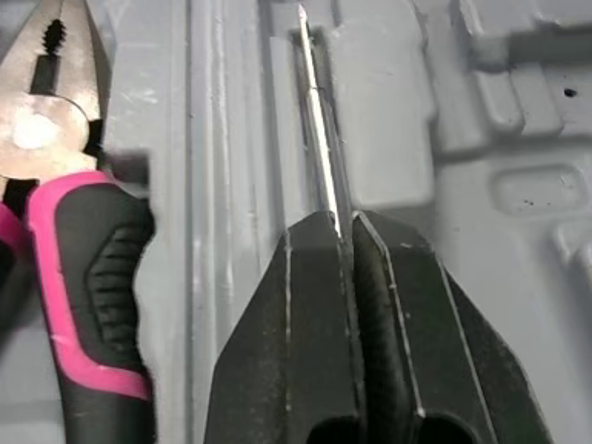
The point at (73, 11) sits 14.0 centimetres from the camera.
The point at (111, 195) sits 11.1 centimetres from the camera.
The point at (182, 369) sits 9.2 centimetres from the camera.
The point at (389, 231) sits 9.5 centimetres from the camera.
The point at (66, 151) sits 11.8 centimetres from the camera.
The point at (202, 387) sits 9.1 centimetres from the camera.
